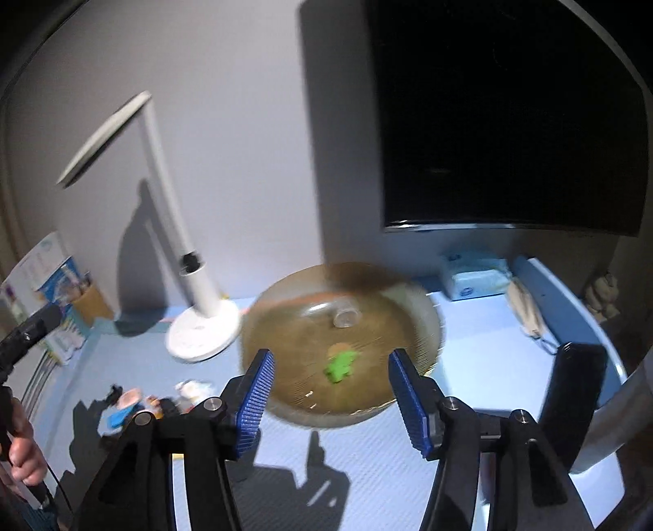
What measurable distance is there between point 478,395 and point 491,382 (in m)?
0.034

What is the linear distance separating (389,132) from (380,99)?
0.043 m

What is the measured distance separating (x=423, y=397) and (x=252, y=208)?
0.405m

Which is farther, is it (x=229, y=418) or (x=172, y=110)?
(x=172, y=110)

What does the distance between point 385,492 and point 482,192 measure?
398mm

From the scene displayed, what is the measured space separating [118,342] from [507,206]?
2.619 feet

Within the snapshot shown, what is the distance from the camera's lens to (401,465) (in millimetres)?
224

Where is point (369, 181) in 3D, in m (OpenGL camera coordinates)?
(0.067, 0.175, -0.386)

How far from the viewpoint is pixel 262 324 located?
0.370 metres

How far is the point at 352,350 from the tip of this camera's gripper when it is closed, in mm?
248

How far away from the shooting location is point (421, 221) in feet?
1.049

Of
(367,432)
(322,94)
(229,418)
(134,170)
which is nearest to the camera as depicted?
(229,418)

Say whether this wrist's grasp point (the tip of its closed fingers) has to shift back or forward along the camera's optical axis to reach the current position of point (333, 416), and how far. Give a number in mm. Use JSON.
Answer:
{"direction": "forward", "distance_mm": 112}

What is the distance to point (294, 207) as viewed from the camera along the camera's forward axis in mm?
409

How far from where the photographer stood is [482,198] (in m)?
0.294

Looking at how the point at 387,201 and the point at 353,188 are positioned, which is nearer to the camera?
the point at 387,201

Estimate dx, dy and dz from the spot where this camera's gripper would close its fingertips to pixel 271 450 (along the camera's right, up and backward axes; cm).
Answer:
(-7.2, -16.4, -12.6)

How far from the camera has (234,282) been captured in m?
0.491

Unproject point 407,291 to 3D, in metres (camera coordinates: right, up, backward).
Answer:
(0.125, -0.006, -0.391)

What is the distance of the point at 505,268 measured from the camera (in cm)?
39.7

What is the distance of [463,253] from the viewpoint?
0.463 metres

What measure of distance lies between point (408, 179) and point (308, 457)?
1.182ft

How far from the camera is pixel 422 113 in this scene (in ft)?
0.755

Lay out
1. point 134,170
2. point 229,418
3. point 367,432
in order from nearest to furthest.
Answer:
point 229,418
point 367,432
point 134,170

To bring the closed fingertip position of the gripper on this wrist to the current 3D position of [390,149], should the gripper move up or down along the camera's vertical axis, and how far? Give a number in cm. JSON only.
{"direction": "up", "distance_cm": 20.2}

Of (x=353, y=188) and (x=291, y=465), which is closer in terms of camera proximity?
(x=291, y=465)

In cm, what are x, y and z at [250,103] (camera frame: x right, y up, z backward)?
(-12.1, 28.1, -29.4)
